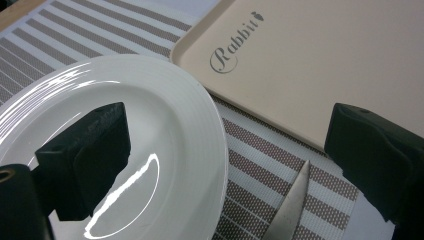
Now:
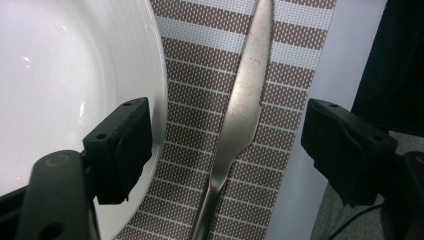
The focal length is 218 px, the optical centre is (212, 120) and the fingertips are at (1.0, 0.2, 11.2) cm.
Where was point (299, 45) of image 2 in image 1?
[325, 220]
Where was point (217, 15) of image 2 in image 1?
[265, 174]
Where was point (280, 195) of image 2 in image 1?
out of view
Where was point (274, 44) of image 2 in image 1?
[304, 211]
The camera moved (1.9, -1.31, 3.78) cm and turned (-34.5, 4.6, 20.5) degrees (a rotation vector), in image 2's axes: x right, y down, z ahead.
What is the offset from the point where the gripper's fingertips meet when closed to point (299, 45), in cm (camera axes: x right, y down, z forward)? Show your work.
In image 1: (325, 220)
Lens distortion: small
With the camera's turn undone = (325, 220) rotated by (34.5, -4.6, -20.5) degrees = (303, 44)
Disparity in x = 303 - 299 = 4 px, too small to triangulate
Depth ≈ 12.5 cm
Right of the camera = (x - centre x) * depth / focal length = (299 - 212) * 12.5 / 218 = 5.0 cm
Down from the camera = (y - centre y) * depth / focal length = (45 - 120) * 12.5 / 218 = -4.3 cm
Offset = (right, down, depth) - fingertips = (5.0, -4.3, 12.5) - (1.0, 0.2, 11.2) = (4.0, -4.5, 1.3) cm
Would the fingertips close on that exact spot? no
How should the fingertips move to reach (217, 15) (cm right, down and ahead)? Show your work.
In image 1: (265, 174)
Lens distortion: small
With the camera's turn undone = (265, 174) rotated by (34.5, -4.6, -20.5) degrees = (241, 21)
Disparity in x = 241 - 217 = 24 px
Pixels from centre = 241 - 212 = 29 px
Depth = (focal length * move right - pixels from centre * move ahead) / disparity = (218 * 1.9 - 29 * 3.78) / 24 = (414.2 - 109.62) / 24 = 304.58 / 24 = 12.7 cm
Right of the camera = (x - centre x) * depth / focal length = (217 - 212) * 12.7 / 218 = 0.3 cm
Down from the camera = (y - centre y) * depth / focal length = (15 - 120) * 12.7 / 218 = -6.1 cm
Offset = (right, down, depth) - fingertips = (0.3, -6.1, 12.7) - (1.0, 0.2, 11.2) = (-0.7, -6.3, 1.5) cm
Would the fingertips close on that exact spot? no
